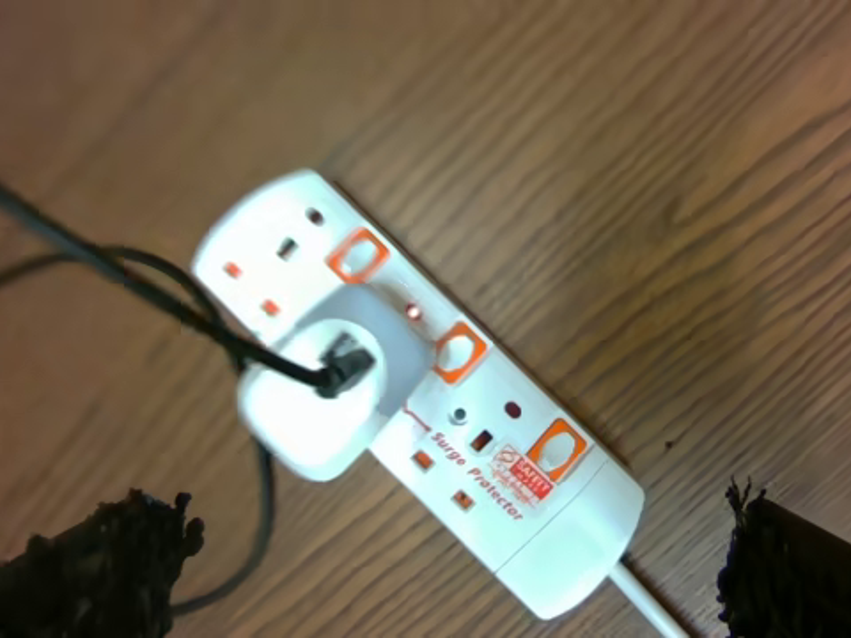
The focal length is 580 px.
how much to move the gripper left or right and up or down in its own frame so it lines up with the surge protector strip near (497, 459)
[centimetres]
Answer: 1.4 cm to the right / 7.2 cm down.
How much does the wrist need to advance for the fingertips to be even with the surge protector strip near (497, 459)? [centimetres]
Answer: Roughly 10.8 cm.
